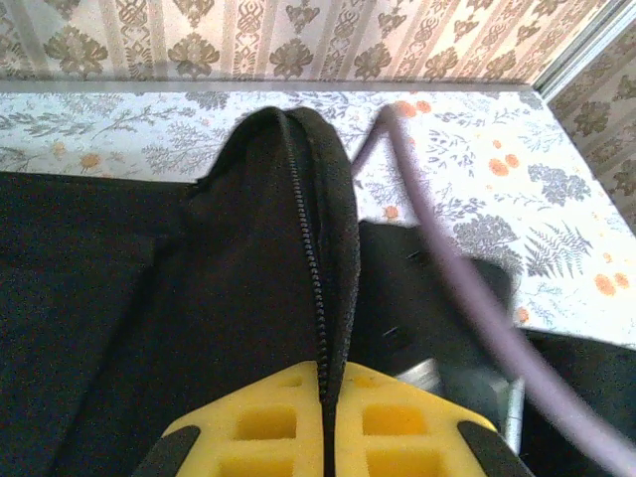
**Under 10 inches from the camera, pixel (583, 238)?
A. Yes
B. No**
B

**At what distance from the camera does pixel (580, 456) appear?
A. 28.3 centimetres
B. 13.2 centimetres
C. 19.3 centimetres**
B

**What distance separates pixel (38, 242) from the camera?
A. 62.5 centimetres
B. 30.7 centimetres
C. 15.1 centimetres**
B

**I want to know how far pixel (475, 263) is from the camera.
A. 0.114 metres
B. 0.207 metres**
A

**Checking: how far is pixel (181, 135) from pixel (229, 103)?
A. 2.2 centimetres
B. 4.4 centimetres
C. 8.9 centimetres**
C

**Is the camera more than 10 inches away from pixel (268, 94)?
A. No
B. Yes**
B

